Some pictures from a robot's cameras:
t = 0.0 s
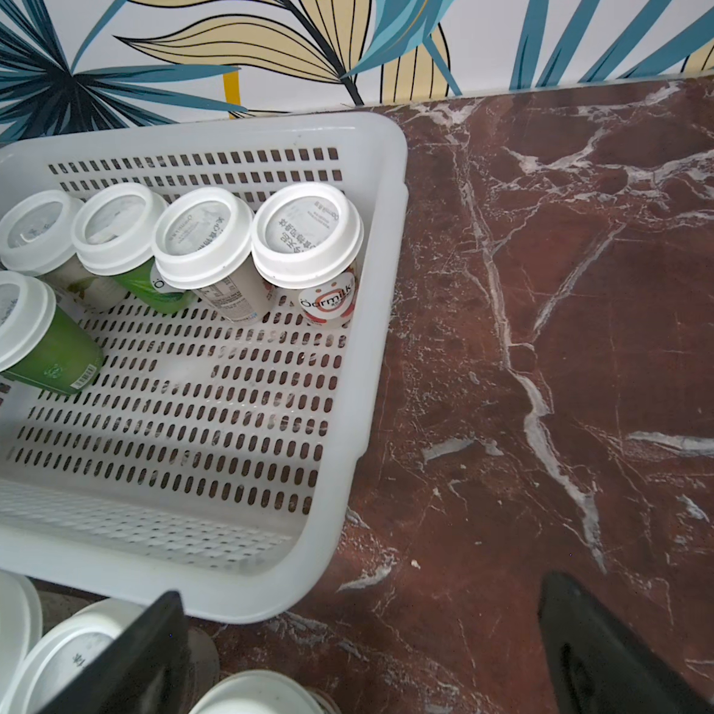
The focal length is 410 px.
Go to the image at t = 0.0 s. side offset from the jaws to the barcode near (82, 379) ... 8.9 inches to the left
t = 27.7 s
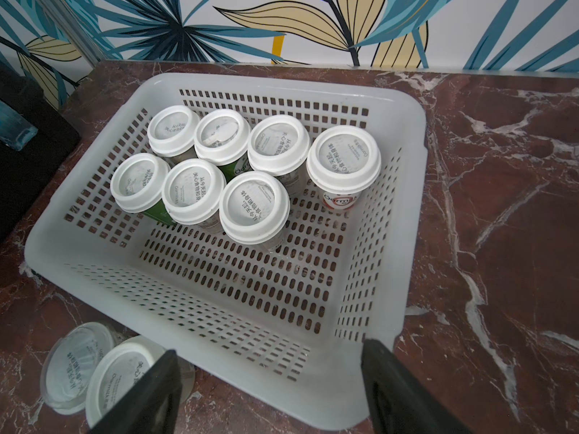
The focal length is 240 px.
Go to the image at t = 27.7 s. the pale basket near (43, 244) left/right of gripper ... Left
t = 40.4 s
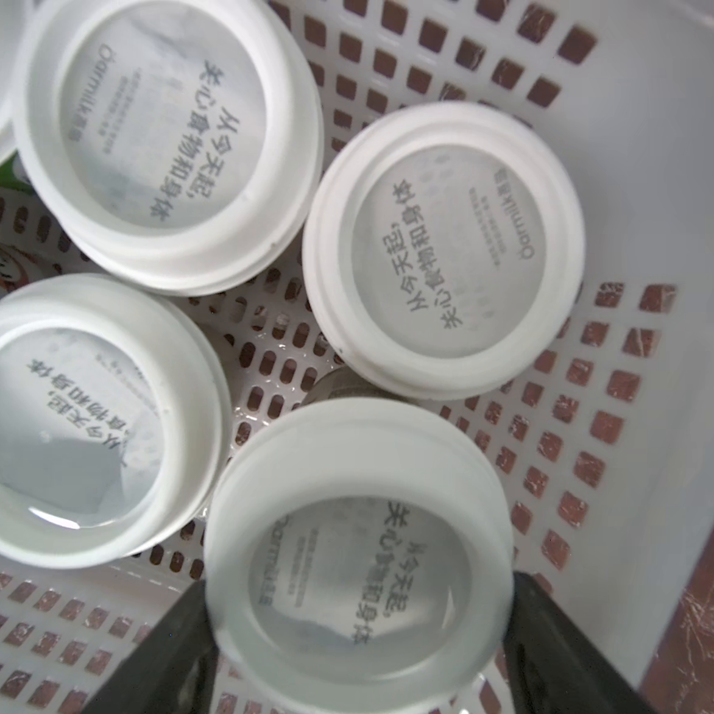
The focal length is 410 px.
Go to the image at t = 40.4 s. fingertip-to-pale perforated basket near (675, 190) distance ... 4.5 inches
